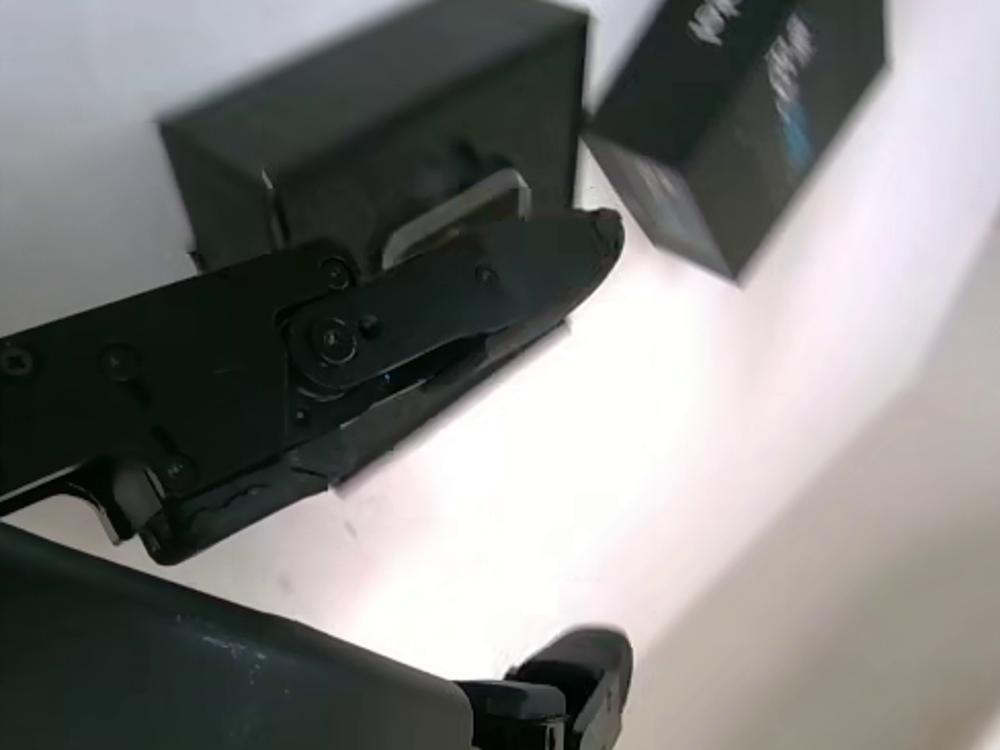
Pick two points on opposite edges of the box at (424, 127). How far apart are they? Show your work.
Actual span: about 8.8 cm
Endpoints: (189, 210), (583, 72)
Apparent span = sqrt((583 - 189)^2 + (210 - 72)^2) = 417 px
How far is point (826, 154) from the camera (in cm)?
29.1
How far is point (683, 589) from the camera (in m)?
0.654
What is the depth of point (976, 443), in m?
1.082
